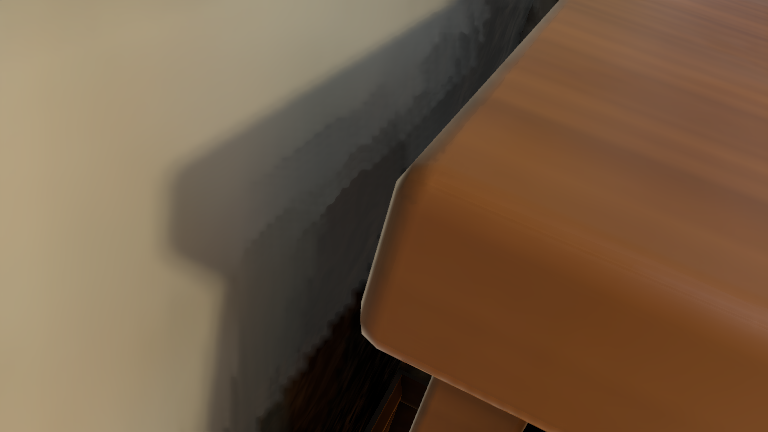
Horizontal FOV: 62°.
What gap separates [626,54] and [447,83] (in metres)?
0.273

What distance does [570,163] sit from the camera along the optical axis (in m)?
0.069

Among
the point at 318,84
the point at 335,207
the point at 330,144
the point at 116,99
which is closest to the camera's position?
the point at 116,99

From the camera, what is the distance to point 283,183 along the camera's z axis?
202 mm

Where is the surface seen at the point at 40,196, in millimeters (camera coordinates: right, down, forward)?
(-57, -3, 105)

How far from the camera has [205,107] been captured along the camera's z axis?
14.1 cm

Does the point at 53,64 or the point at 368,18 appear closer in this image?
the point at 53,64

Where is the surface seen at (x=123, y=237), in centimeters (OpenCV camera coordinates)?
(-5.4, 0.4, 13.2)

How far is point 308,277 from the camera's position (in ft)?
0.896

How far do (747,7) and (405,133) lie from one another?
6.91 inches

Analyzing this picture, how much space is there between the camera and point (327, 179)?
24.2 centimetres

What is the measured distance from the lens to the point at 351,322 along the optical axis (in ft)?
1.336

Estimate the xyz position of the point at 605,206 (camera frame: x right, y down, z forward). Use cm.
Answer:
(2.2, -0.1, 6.3)

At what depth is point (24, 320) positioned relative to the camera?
0.114 meters

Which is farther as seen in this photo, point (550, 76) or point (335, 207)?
point (335, 207)

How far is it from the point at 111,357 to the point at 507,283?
4.64 inches

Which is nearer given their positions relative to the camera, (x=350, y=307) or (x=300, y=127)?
(x=300, y=127)

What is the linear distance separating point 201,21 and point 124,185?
36 millimetres

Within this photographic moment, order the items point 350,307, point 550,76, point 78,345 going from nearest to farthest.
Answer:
point 550,76 → point 78,345 → point 350,307

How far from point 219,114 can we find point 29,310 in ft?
0.192

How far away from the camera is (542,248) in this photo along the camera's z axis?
0.058m

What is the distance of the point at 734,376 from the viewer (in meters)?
0.056

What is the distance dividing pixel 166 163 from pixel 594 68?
88 mm
